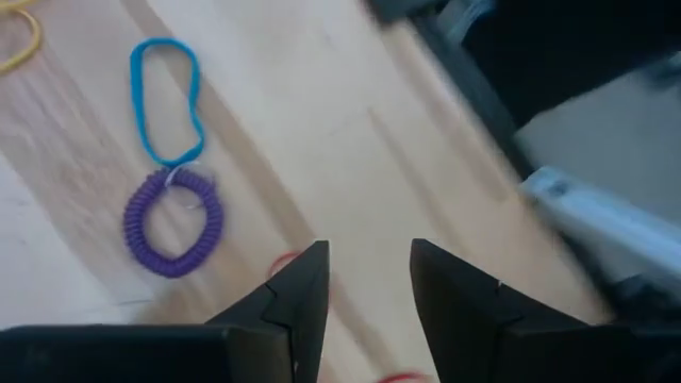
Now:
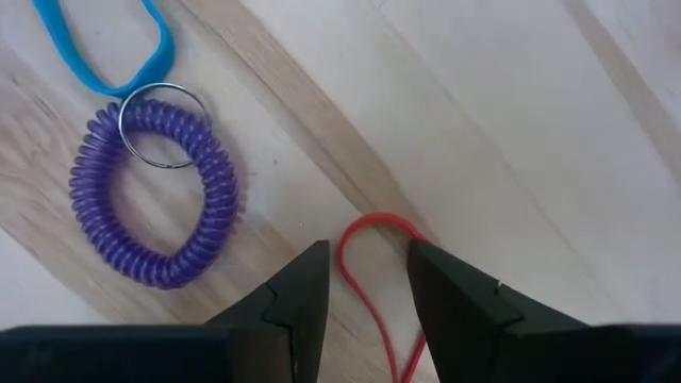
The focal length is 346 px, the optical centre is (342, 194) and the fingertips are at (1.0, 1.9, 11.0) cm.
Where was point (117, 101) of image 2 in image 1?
[167, 168]
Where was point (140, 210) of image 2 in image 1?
[159, 230]
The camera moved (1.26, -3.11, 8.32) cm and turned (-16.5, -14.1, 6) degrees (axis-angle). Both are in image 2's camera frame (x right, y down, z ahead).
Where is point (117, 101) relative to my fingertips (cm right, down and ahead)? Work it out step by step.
In image 1: (167, 168)
Lens distortion: small
Corrected for the turn = (167, 168) rotated by (16.5, 14.1, -6) degrees = (251, 84)
Parallax in x = 251 − 117 = 134 px
Pixels from centre = 251 − 342 = -91 px
Depth = (focal length × move right − pixels from centre × move ahead) ÷ parallax = (346 × 1.26 − (-91) × 8.32) ÷ 134 = (435.96 − (-757.12)) ÷ 134 = 1193.08 ÷ 134 = 8.9 cm
Right of the camera = (x − centre x) × depth ÷ focal length = (117 − 342) × 8.9 ÷ 346 = -5.8 cm
Down from the camera = (y − centre y) × depth ÷ focal length = (101 − 194) × 8.9 ÷ 346 = -2.4 cm
Offset = (right, down, depth) − fingertips = (-5.8, -2.4, 8.9) − (1.0, 1.9, 11.0) = (-6.8, -4.3, -2.1) cm
Would closing now pinch that exact spot? no
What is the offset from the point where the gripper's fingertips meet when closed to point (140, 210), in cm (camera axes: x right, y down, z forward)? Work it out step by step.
In image 1: (159, 230)
Lens distortion: small
Corrected for the turn = (159, 230) rotated by (16.5, 14.1, -6) degrees = (256, 144)
Parallax in x = 256 − 140 = 116 px
Pixels from centre = 256 − 342 = -86 px
Depth = (focal length × move right − pixels from centre × move ahead) ÷ parallax = (346 × 1.26 − (-86) × 8.32) ÷ 116 = (435.96 − (-715.52)) ÷ 116 = 1151.48 ÷ 116 = 9.9 cm
Right of the camera = (x − centre x) × depth ÷ focal length = (140 − 342) × 9.9 ÷ 346 = -5.8 cm
Down from the camera = (y − centre y) × depth ÷ focal length = (210 − 194) × 9.9 ÷ 346 = 0.5 cm
Offset = (right, down, depth) − fingertips = (-5.8, 0.5, 9.9) − (1.0, 1.9, 11.0) = (-6.8, -1.4, -1.1) cm
Would closing now pinch that exact spot? no
